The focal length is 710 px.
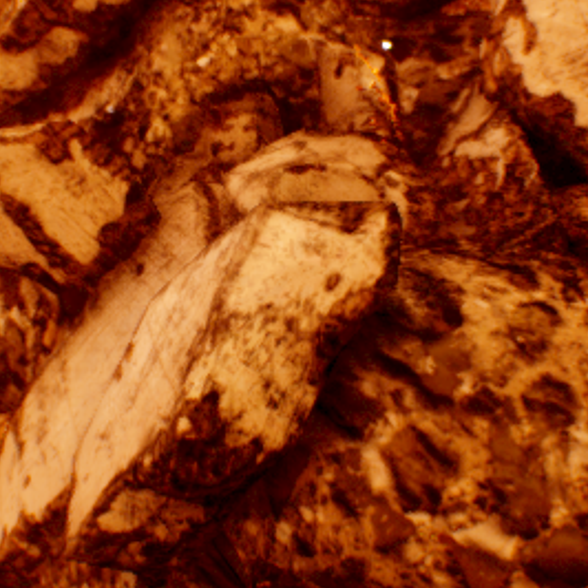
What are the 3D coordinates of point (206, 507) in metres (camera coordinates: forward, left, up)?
(3.18, 0.39, -0.91)

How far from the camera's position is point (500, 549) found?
323cm

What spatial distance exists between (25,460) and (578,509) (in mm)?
2901

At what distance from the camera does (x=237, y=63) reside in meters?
4.99

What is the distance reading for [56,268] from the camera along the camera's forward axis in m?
4.46

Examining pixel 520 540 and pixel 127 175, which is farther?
pixel 127 175

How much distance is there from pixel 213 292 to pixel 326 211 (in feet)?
1.96

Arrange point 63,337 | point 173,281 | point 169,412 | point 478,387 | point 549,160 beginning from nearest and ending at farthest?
point 169,412 < point 478,387 < point 173,281 < point 549,160 < point 63,337

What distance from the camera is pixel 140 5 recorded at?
16.8ft

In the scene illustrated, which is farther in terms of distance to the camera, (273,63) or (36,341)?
(273,63)

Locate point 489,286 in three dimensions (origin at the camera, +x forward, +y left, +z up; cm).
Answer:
(343, -92, 6)

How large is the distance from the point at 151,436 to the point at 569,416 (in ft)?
5.96

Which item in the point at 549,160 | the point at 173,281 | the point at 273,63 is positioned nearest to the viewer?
the point at 173,281

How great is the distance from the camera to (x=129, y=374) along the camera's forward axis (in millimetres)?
3484

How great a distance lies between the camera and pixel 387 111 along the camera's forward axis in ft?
15.1

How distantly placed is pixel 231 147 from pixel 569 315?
263cm

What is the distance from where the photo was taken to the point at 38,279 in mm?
4626

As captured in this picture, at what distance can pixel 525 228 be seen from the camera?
12.3 feet

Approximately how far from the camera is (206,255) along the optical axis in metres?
3.34

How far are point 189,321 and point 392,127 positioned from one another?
2.23 meters

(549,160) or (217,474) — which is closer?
(217,474)

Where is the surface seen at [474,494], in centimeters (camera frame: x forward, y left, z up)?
(319, -76, -84)

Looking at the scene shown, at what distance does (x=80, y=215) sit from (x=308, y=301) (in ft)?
6.75
